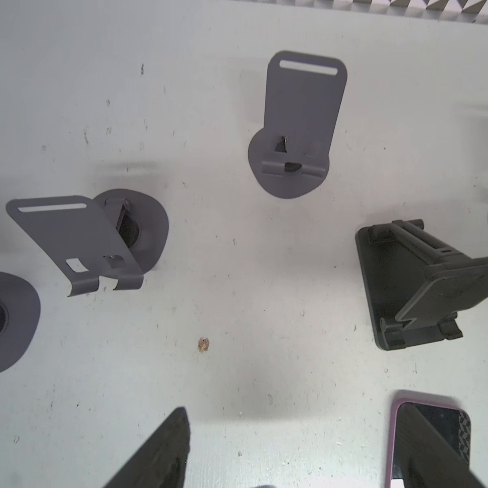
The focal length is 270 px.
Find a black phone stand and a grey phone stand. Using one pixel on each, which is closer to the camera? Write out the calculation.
Black phone stand: pixel (458, 280), depth ≈ 17.4 cm
Grey phone stand: pixel (307, 80), depth ≈ 19.6 cm
Compare the depths: 17.4 < 19.6
Closer to the camera: black phone stand
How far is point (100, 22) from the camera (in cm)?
30.8
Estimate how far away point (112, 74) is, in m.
0.297
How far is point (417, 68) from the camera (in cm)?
32.9
